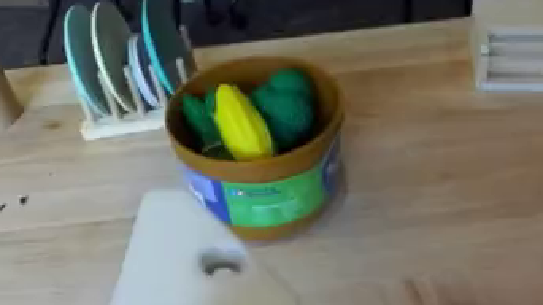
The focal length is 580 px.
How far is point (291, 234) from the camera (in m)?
0.472
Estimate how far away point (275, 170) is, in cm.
40.4
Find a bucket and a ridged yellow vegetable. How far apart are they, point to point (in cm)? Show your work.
Bucket: at (265, 194), depth ~ 42.0 cm
Ridged yellow vegetable: at (242, 126), depth ~ 43.2 cm
Offset in the image plane ~ 5.3 cm
Depth offset = 43.2 - 42.0 = 1.2 cm
Straight-line distance = sqrt(offset in the image plane**2 + depth offset**2) = sqrt(5.3**2 + 1.2**2) = 5.4 cm
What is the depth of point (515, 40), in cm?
59.2
